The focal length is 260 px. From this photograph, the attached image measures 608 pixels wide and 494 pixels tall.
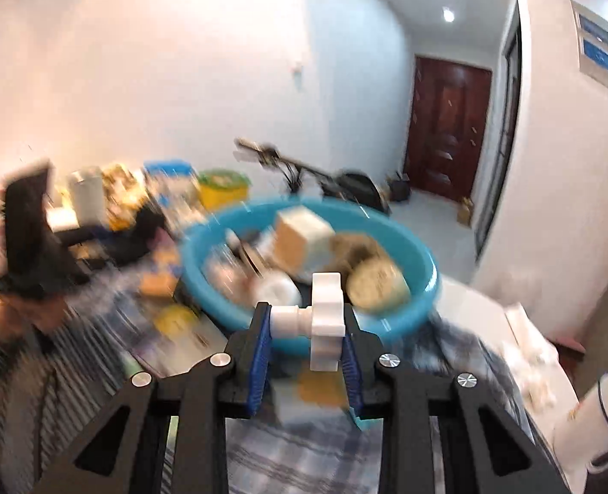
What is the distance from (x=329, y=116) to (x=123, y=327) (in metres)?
1.77

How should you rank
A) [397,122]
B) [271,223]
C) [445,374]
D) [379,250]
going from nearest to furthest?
[445,374]
[379,250]
[271,223]
[397,122]

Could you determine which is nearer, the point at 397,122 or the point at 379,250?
the point at 379,250

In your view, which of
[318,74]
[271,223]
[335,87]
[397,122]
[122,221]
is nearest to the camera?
[271,223]

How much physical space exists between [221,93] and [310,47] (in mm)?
729

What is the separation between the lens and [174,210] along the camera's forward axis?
0.52m

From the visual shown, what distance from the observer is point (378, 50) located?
193.5cm

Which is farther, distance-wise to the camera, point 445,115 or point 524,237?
point 445,115

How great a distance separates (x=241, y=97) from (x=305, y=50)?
58.0 cm

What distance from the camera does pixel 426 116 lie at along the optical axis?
3.26 meters

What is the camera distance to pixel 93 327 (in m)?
0.23

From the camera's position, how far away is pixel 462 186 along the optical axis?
3344 mm

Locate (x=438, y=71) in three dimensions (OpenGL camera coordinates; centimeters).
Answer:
(197.5, 254.3, -284.3)

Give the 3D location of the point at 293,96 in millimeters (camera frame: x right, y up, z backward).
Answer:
(-56, 833, -1297)

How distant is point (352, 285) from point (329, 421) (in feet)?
0.55

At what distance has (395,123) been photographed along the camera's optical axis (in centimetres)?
295.2

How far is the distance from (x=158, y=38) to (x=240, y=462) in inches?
43.03

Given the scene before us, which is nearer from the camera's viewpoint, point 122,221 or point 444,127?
point 122,221

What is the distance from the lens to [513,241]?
110.6 cm

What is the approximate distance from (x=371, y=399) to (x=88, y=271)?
0.684 feet

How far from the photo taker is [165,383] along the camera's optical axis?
0.218ft

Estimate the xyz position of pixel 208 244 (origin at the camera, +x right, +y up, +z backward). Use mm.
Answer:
(-132, 3, -352)

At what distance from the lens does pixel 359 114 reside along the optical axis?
2.05 meters
